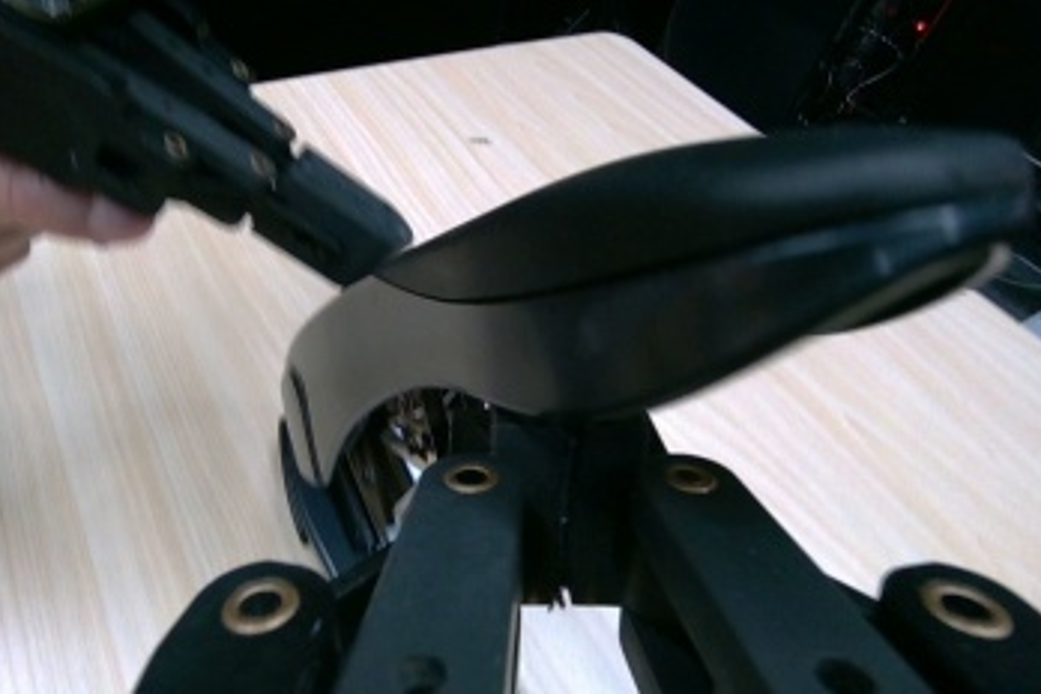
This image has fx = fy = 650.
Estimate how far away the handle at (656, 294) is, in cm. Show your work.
Actual span ≈ 2.3 cm
Opposite edges: (610, 163), (691, 391)
Apparent span = √((691 − 610)² + (391 − 163)²) = 242 px
Depth = focal length × actual span / apparent span = 650 × 2.3 / 242 = 6.2 cm
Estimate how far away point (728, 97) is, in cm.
143.1
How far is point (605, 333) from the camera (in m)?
0.07
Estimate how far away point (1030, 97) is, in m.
1.27
